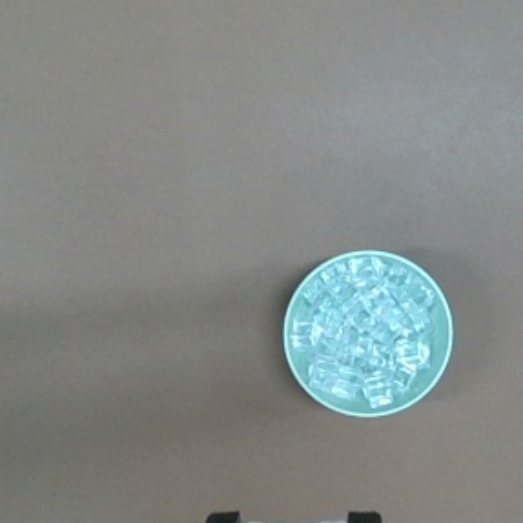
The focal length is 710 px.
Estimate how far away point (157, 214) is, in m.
0.60
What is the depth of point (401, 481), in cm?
63.4
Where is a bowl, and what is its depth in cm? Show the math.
Pixel: (292, 338)
Opposite edges: (283, 333), (452, 333)
Size in pixels = 452 − 283 = 169 px
Physical size ≈ 13.7 cm
Depth = focal length × physical size ÷ size in pixels = 710 × 13.7 ÷ 169 = 57.6 cm
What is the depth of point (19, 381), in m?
0.62
